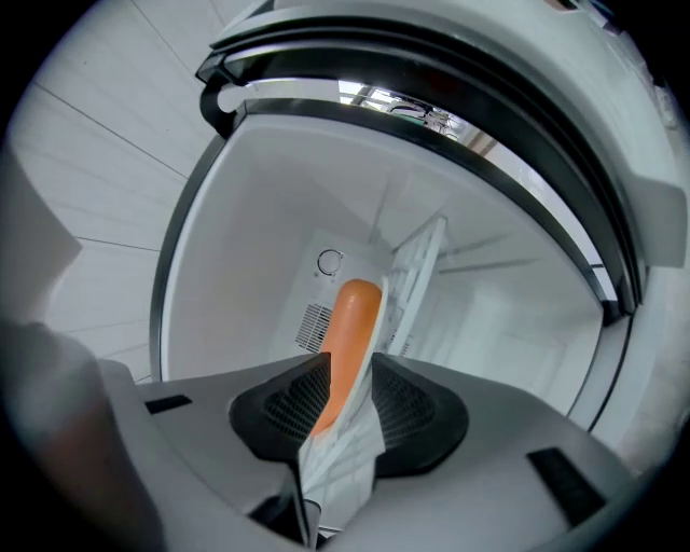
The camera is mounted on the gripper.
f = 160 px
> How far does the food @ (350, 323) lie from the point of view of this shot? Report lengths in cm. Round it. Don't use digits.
Thirteen centimetres.
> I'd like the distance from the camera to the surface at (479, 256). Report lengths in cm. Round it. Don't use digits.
Thirteen centimetres.
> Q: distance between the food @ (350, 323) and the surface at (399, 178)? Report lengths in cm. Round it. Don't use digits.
Eleven centimetres.
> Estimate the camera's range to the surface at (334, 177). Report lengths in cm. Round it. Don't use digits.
Eleven centimetres.
